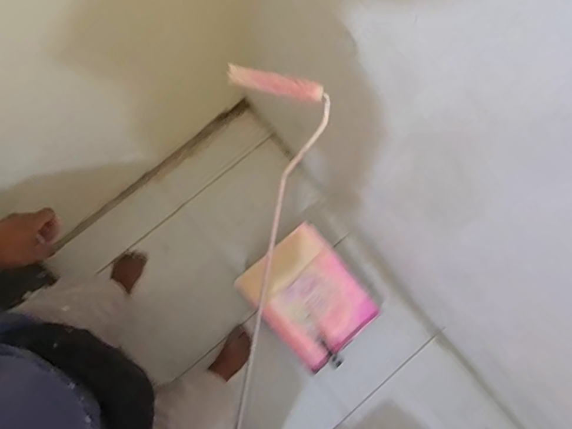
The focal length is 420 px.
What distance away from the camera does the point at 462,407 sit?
1.297 meters

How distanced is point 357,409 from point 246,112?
0.990 m

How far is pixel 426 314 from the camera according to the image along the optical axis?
50.08 inches

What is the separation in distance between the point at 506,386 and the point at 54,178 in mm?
1399

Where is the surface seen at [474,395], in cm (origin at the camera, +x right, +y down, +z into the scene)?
(58.1, 55.5, 130.5)

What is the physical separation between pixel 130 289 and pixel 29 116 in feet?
2.068

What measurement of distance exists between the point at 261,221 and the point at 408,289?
1.635 feet

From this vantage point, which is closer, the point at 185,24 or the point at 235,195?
the point at 185,24

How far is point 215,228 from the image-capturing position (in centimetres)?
136.1

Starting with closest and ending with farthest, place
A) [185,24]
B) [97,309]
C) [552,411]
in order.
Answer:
1. [97,309]
2. [185,24]
3. [552,411]

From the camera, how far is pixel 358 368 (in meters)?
1.256

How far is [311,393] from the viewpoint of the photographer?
124.4 cm

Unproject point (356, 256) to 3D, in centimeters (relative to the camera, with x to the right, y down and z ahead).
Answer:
(21.8, 12.9, 131.5)

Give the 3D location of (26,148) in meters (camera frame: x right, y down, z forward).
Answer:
(-0.558, -0.142, 0.912)

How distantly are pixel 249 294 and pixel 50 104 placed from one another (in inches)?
27.32

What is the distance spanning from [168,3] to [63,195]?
593 mm

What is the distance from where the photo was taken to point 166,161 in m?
1.374

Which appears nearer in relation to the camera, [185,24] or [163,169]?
[185,24]

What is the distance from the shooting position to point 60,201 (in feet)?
3.771

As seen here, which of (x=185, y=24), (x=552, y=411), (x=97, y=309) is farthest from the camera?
(x=552, y=411)

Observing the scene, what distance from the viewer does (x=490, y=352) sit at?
4.251 ft

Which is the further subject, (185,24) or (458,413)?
(458,413)

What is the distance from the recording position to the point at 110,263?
4.332 feet
